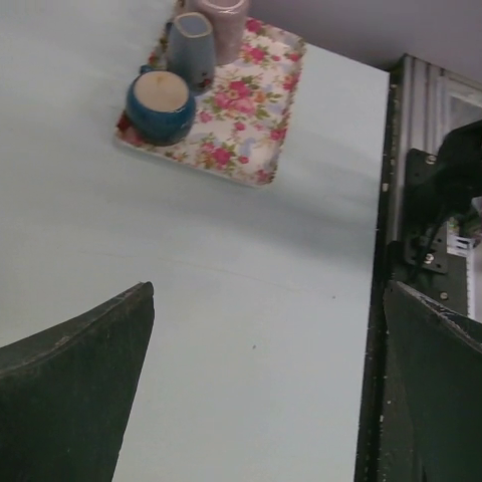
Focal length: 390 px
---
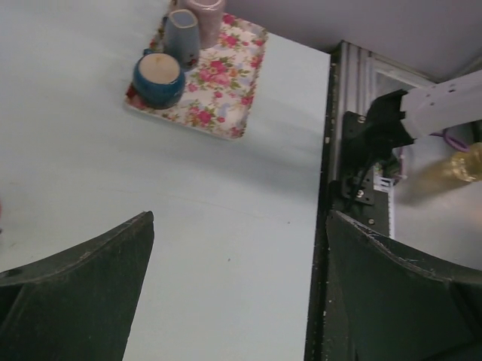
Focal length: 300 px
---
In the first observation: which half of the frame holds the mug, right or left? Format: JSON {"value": "left"}
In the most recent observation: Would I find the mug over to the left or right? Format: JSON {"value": "left"}
